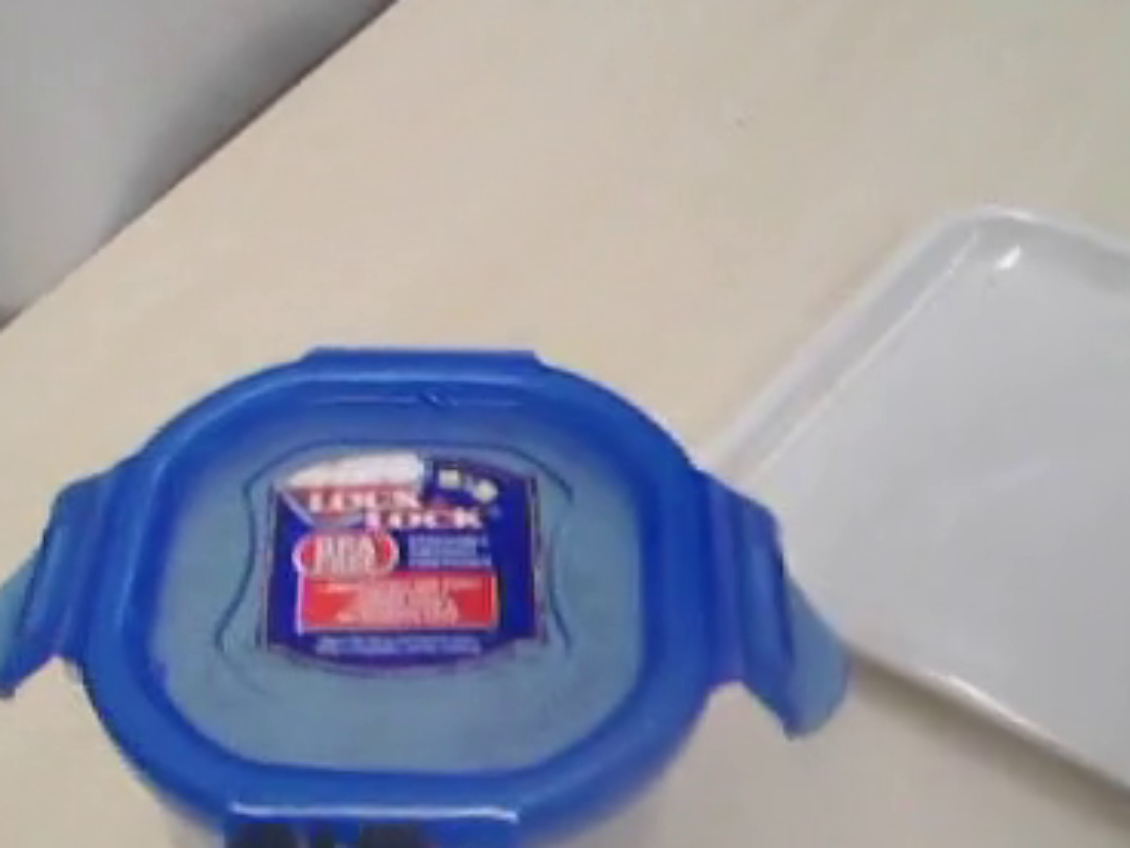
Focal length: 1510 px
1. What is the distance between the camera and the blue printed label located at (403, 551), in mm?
193 millimetres
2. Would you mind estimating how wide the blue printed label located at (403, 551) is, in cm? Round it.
3 centimetres
